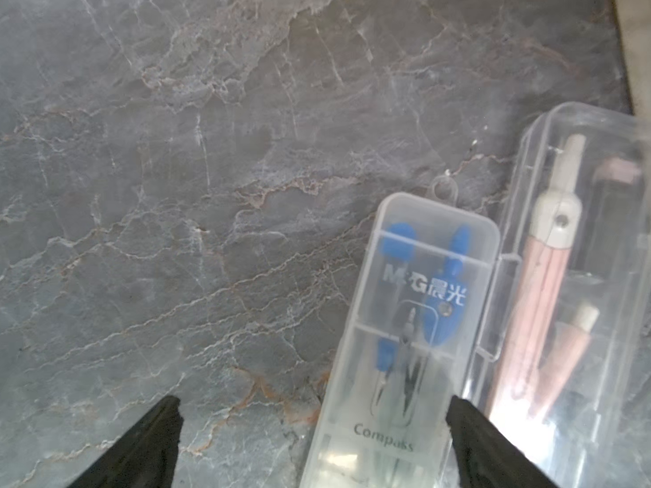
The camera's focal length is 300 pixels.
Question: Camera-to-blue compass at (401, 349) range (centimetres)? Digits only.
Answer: 11.7

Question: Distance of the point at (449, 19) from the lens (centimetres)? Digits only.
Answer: 11.9

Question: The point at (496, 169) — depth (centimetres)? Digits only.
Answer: 11.7

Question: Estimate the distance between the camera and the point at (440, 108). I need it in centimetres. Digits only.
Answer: 11.8

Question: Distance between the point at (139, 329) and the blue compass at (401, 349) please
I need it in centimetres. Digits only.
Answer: 10.6

